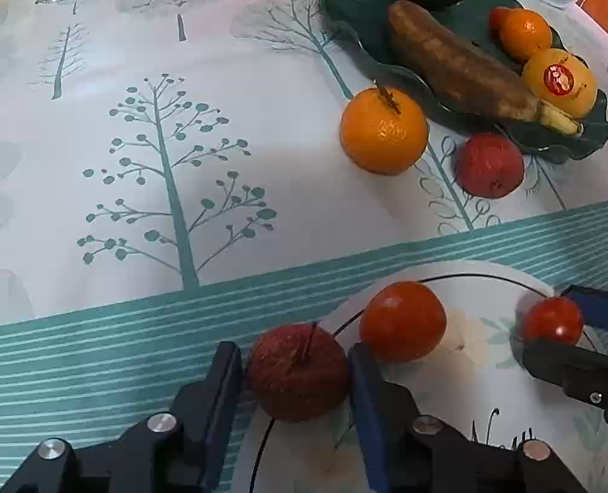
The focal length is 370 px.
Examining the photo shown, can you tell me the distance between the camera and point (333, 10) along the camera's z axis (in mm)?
202

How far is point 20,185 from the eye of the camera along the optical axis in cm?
14.5

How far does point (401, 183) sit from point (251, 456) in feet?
0.440

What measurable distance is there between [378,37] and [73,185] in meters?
0.191

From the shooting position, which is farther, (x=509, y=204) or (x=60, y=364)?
(x=509, y=204)

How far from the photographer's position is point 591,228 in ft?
0.601

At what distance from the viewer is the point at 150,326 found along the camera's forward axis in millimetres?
128

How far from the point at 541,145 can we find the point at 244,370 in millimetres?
185

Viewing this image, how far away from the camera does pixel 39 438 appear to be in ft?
0.330

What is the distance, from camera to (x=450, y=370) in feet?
0.444

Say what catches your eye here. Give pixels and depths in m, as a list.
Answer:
- red lychee (298,370): 0.102 m
- white floral plate (472,298): 0.150 m

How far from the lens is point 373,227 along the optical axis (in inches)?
6.24

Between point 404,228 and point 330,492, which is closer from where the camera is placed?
point 330,492

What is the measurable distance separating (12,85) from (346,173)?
225mm

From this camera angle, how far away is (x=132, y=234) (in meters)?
0.142

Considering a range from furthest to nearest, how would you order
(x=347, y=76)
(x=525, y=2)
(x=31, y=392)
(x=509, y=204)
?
1. (x=525, y=2)
2. (x=347, y=76)
3. (x=509, y=204)
4. (x=31, y=392)

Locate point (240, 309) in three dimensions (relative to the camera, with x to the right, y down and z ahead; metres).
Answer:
(-0.023, 0.023, 0.136)

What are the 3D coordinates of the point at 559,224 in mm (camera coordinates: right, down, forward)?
(147, -14, 179)
